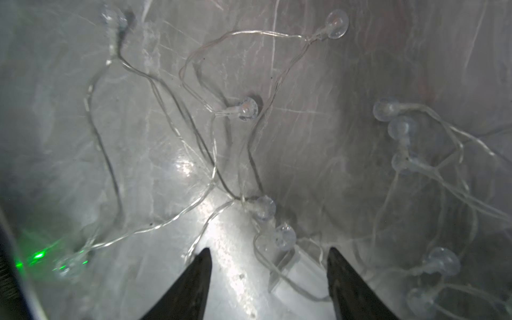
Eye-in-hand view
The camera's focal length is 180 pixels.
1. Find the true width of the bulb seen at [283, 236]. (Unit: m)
0.018 meters.
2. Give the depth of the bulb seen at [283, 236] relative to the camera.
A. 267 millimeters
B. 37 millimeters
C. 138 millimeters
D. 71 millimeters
C. 138 millimeters
